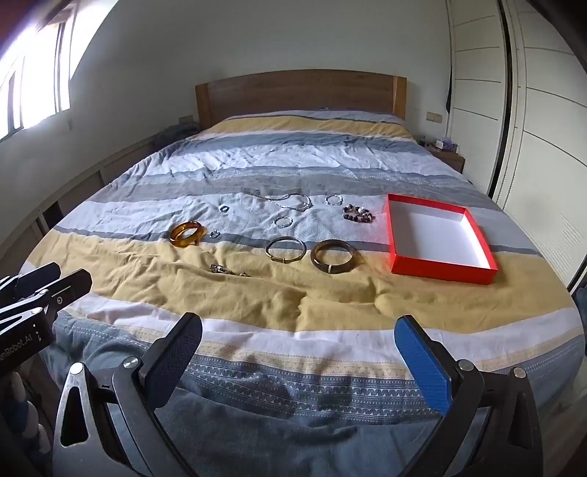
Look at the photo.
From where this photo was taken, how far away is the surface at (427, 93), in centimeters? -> Along the camera's viewing axis, the surface at (427, 93) is 142.2 centimeters out.
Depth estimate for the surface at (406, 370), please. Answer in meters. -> From the lens, the surface at (406, 370) is about 0.202 meters away.
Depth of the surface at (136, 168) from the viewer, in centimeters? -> Along the camera's viewing axis, the surface at (136, 168) is 88.5 centimeters out.
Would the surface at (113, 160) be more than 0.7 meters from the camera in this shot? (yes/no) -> yes
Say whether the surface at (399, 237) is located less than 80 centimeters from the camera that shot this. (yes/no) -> yes
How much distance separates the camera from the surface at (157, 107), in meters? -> The depth of the surface at (157, 107) is 1.534 meters.
